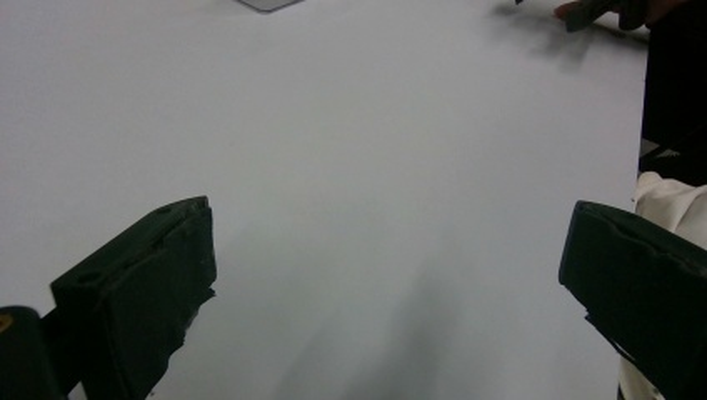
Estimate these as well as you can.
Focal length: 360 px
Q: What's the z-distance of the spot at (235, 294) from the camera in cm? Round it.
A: Around 15 cm
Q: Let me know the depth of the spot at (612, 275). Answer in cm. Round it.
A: Around 8 cm
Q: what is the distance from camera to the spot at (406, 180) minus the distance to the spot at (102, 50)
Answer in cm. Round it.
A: Around -4 cm
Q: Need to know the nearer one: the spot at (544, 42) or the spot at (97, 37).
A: The spot at (97, 37)
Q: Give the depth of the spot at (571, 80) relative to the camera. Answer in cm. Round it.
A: Around 32 cm
